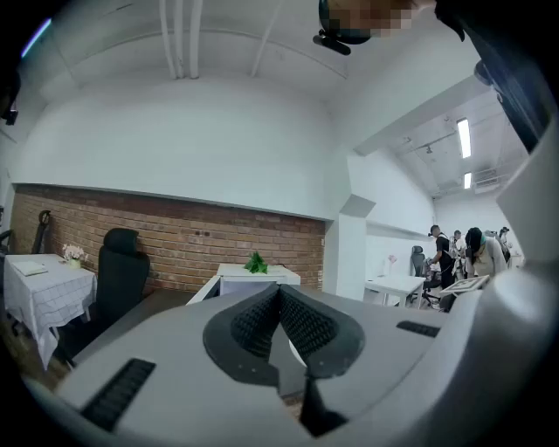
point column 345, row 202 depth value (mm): 1080
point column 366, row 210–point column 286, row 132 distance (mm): 1114
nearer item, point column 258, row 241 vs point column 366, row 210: point column 258, row 241
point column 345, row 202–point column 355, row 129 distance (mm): 858
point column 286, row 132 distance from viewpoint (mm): 1117
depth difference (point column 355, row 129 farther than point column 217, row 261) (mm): 238
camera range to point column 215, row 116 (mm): 881
